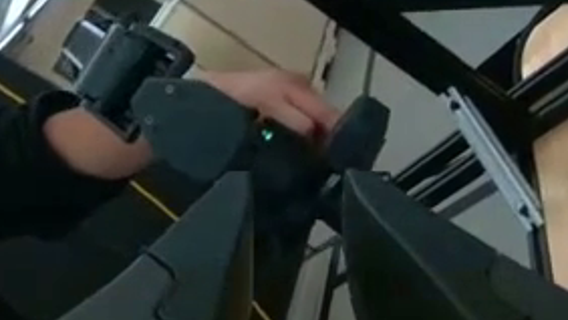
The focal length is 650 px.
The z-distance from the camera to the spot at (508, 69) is 31.4 inches.
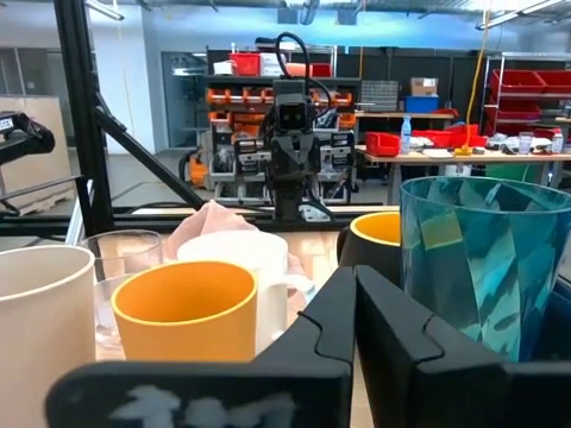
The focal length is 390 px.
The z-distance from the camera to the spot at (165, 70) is 213.0 inches.
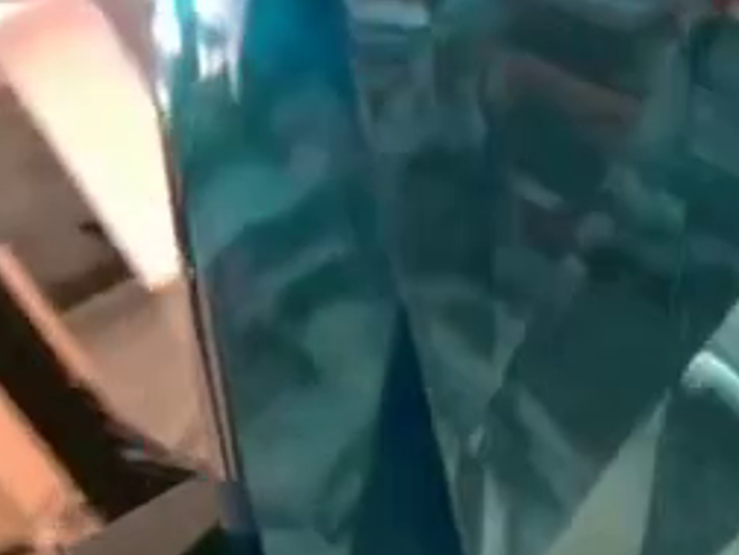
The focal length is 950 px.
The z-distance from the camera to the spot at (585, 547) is 2.8 inches.
